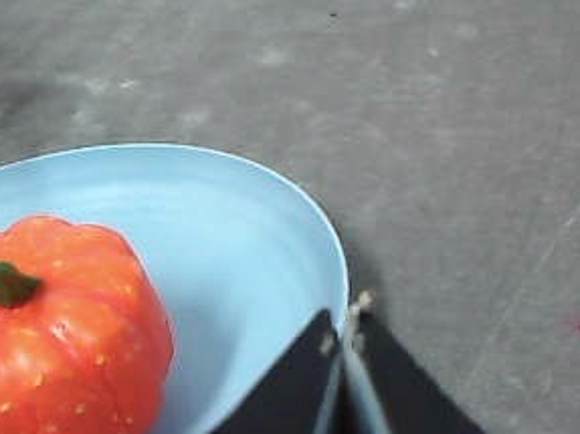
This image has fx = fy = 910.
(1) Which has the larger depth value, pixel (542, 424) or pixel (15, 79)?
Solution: I'd go with pixel (15, 79).
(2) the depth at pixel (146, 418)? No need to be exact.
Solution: Approximately 26 centimetres.
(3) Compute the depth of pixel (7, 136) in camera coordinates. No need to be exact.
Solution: That's 45 centimetres.
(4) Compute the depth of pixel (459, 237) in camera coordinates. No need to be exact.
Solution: Depth: 33 centimetres.
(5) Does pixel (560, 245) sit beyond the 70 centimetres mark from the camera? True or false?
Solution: False
